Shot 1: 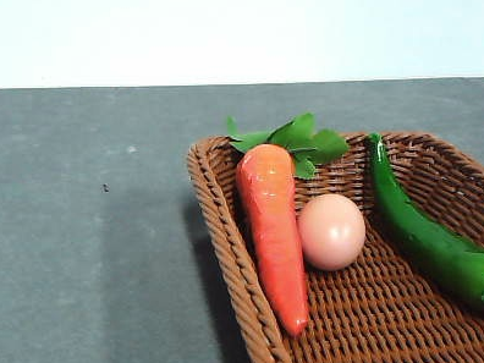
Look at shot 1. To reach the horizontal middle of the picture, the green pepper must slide left.
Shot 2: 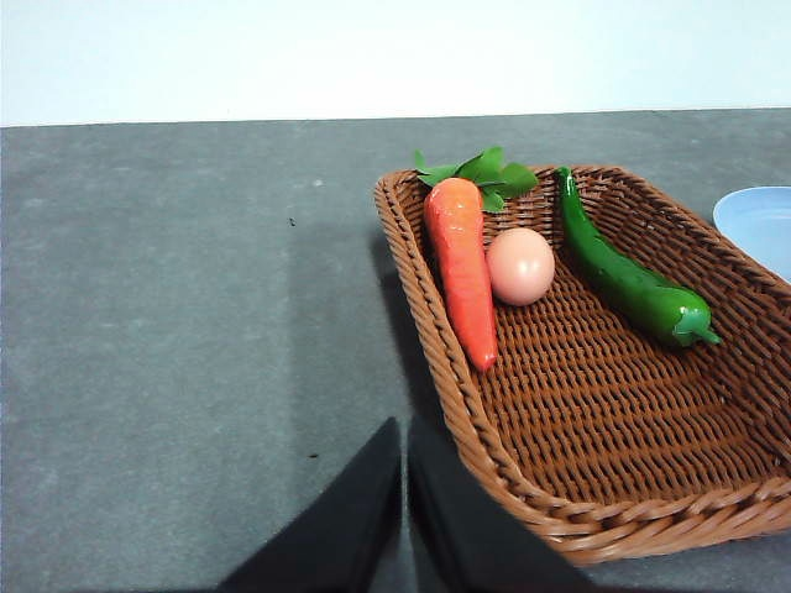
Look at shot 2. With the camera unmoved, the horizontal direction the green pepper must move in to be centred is left.
